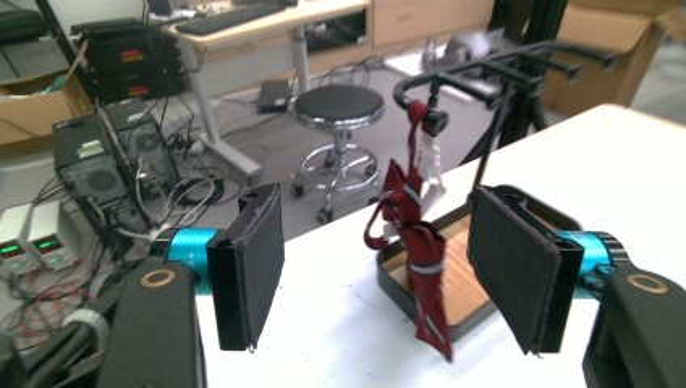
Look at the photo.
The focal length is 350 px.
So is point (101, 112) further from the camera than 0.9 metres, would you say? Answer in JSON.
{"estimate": true}
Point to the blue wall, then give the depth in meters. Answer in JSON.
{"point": null, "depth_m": null}
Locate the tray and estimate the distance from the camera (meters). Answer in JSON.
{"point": [452, 283], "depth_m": 0.323}
